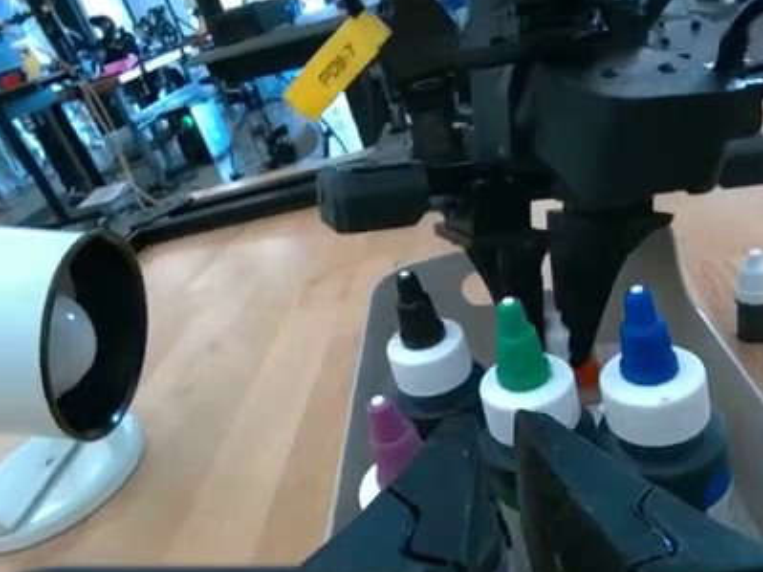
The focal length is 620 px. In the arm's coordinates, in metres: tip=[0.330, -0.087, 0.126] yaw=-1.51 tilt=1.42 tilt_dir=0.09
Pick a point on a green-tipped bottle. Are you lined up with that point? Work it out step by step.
Green-tipped bottle: at (521, 381)
Where the gripper would land if lowered vertically: below the picture
Offset right in the picture ~ 0.008 m
Offset up in the picture ~ 0.059 m
Picture right, in the arm's axes = (cos(yaw), sin(yaw)) = (cos(-1.51), sin(-1.51)) = (0.061, -0.998)
Picture up, in the arm's axes = (-sin(yaw), cos(yaw)) = (0.998, 0.061)
Move = offset right * picture right + offset up * picture up = 0.008 * (0.061, -0.998) + 0.059 * (0.998, 0.061) = (0.059, -0.004) m
Goal = tip + move = (0.330, -0.087) + (0.059, -0.004) = (0.389, -0.091) m
Distance to move = sqrt(0.059**2 + (-0.004)**2) = 0.059 m
Lined up (within 0.02 m)? 0.059 >= 0.02, so no
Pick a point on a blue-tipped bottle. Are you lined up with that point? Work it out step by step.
Blue-tipped bottle: at (651, 381)
Where the gripper would land if lowered vertically: below the picture
Offset right in the picture ~ 0.042 m
Offset up in the picture ~ 0.054 m
Picture right, in the arm's axes = (cos(yaw), sin(yaw)) = (cos(-1.51), sin(-1.51)) = (0.061, -0.998)
Picture up, in the arm's axes = (-sin(yaw), cos(yaw)) = (0.998, 0.061)
Move = offset right * picture right + offset up * picture up = 0.042 * (0.061, -0.998) + 0.054 * (0.998, 0.061) = (0.056, -0.039) m
Goal = tip + move = (0.330, -0.087) + (0.056, -0.039) = (0.386, -0.126) m
Distance to move = sqrt(0.056**2 + (-0.039)**2) = 0.068 m
Lined up (within 0.02 m)? 0.068 >= 0.02, so no
